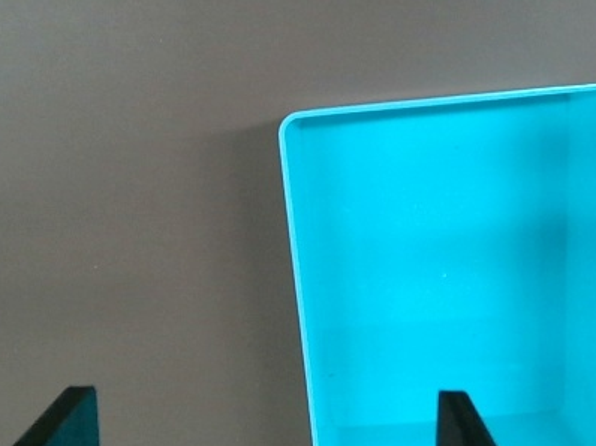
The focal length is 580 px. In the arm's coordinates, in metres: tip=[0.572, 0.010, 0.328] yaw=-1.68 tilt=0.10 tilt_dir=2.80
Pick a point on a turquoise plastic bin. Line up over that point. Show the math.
Turquoise plastic bin: pixel (467, 226)
Where the gripper would land: (298, 208)
Gap right in the picture ≈ 0.141 m
Gap up in the picture ≈ -0.043 m
Picture right, in the arm's axes = (cos(yaw), sin(yaw)) = (cos(-1.68), sin(-1.68)) = (-0.109, -0.994)
Picture up, in the arm's axes = (-sin(yaw), cos(yaw)) = (0.994, -0.109)
Move = gap right * picture right + gap up * picture up = 0.141 * (-0.109, -0.994) + (-0.043) * (0.994, -0.109) = (-0.058, -0.135) m
New position = tip + move = (0.572, 0.010) + (-0.058, -0.135) = (0.514, -0.125) m
Distance to move = sqrt((-0.058)^2 + (-0.135)^2) = 0.147 m
Lined up before moving (within 0.02 m)? 0.147 >= 0.02, so no
